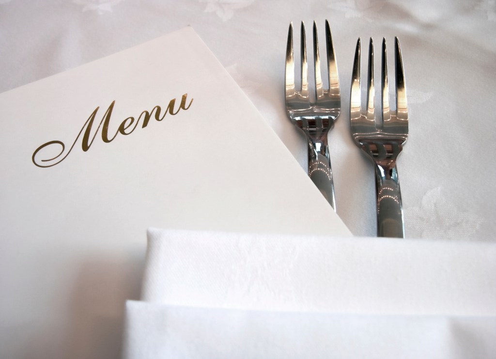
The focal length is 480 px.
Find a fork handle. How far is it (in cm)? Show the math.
Pixel: (389, 203)
Edges: (385, 166), (392, 236)
Size in pixels = √((392 - 385)² + (236 - 166)²) = 70 px
True size ≈ 2.8 cm
Depth = focal length · true size / size in pixels = 480 · 2.8 / 70 = 19.2 cm
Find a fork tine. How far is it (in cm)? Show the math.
Pixel: (385, 86)
Edges: (384, 38), (386, 120)
Size in pixels = √((386 - 384)² + (120 - 38)²) = 82 px
True size ≈ 3.9 cm
Depth = focal length · true size / size in pixels = 480 · 3.9 / 82 = 22.8 cm
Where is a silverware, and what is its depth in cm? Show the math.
Pixel: (382, 137)
Edges: (370, 39), (391, 235)
Size in pixels = √((391 - 370)² + (235 - 39)²) = 197 px
True size ≈ 8.9 cm
Depth = focal length · true size / size in pixels = 480 · 8.9 / 197 = 21.7 cm
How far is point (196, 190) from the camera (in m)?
0.188
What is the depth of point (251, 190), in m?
0.187
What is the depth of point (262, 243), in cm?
15.3
